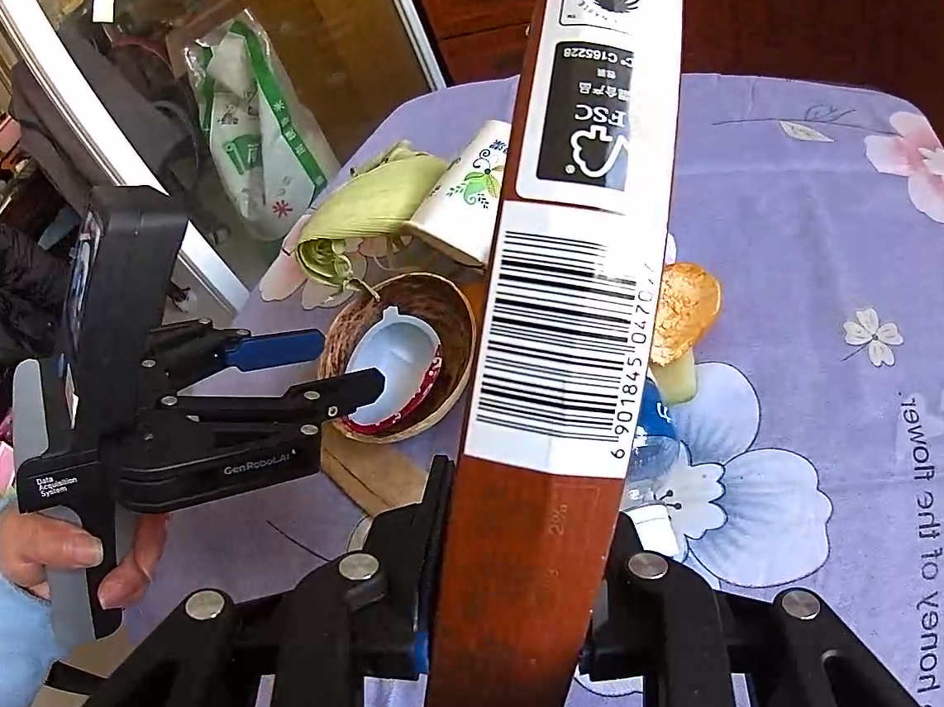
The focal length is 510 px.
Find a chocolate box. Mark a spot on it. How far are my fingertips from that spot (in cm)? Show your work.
Where the fingertips would meet: at (506, 482), depth ≈ 12.9 cm
Chocolate box: at (576, 275), depth ≈ 7.0 cm
Ahead = object depth - fingertip depth = 7.0 - 12.9 = -5.9 cm
Right of the fingertips ≈ 0.9 cm
Down from the fingertips ≈ -4.6 cm
Straight-line distance = √(ahead² + right² + down²) = √((-5.9)² + 0.9² + (-4.6)²) = 7.5 cm
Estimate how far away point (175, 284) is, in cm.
129.5
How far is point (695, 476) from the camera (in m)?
0.221
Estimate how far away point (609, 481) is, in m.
0.071
